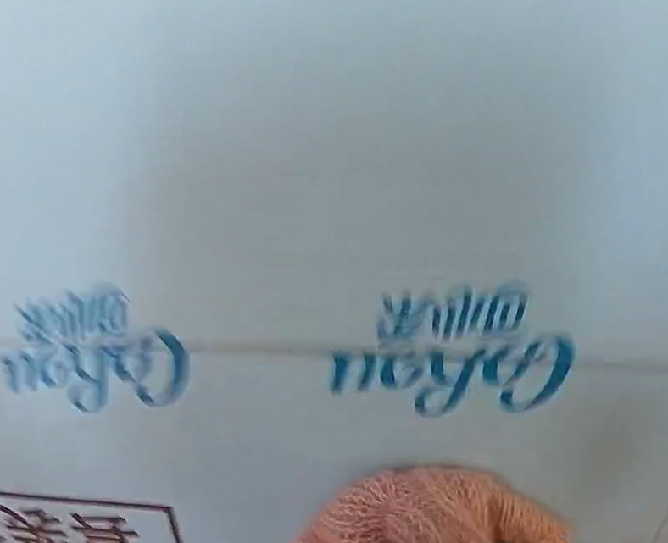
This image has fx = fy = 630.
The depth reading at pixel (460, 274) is 129 millimeters.
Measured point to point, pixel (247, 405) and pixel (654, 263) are 98 millimeters apart.
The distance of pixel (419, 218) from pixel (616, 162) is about 41 millimeters.
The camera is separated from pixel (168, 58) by 116 millimeters.
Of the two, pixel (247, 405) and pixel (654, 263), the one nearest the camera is pixel (654, 263).
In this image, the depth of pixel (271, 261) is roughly 132 millimeters.
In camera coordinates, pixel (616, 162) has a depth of 115 millimeters.
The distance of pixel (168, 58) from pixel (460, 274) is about 74 millimeters.
